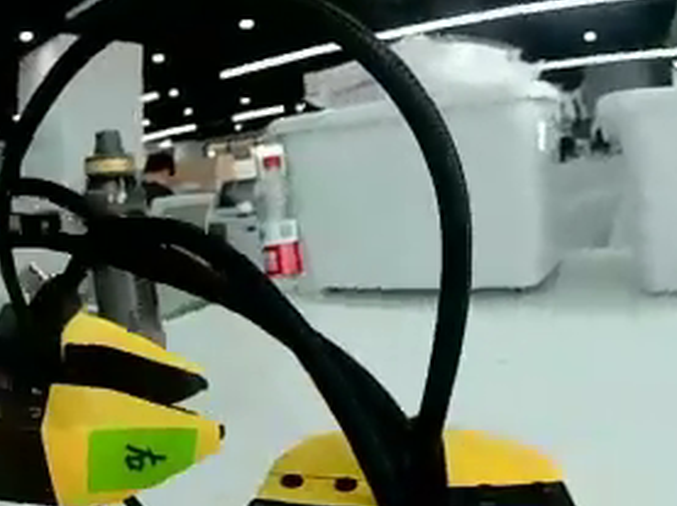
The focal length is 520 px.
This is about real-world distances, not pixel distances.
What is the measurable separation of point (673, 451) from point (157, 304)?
18.91 inches

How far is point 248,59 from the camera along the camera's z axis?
16.173ft

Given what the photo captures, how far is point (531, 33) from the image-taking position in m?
4.599

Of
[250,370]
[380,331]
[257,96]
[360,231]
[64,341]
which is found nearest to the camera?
[64,341]

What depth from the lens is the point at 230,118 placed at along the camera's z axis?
205.30 inches

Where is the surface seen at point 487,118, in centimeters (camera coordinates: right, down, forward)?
(17.9, -16.1, 59.0)

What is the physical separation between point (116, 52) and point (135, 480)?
5029 millimetres

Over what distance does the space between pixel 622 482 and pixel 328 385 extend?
21.4 centimetres

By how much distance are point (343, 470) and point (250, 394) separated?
0.348 meters

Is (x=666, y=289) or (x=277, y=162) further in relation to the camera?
(x=277, y=162)

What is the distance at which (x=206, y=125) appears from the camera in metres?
5.399

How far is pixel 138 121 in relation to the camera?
448.3cm

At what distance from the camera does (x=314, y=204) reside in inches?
29.85

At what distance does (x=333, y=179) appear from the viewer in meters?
0.729

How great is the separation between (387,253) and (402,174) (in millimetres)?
113

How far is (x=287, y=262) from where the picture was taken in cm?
78.9

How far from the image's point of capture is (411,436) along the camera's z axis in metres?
0.089

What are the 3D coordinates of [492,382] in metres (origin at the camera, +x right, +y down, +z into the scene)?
(0.116, 0.103, 0.381)

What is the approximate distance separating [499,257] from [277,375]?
13.03 inches

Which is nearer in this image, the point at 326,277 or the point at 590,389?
the point at 590,389

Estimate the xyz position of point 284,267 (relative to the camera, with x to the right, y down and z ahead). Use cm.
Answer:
(-8.2, 2.3, 78.9)

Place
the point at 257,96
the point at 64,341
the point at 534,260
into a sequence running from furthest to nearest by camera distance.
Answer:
the point at 257,96
the point at 534,260
the point at 64,341

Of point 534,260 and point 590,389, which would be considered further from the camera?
point 534,260
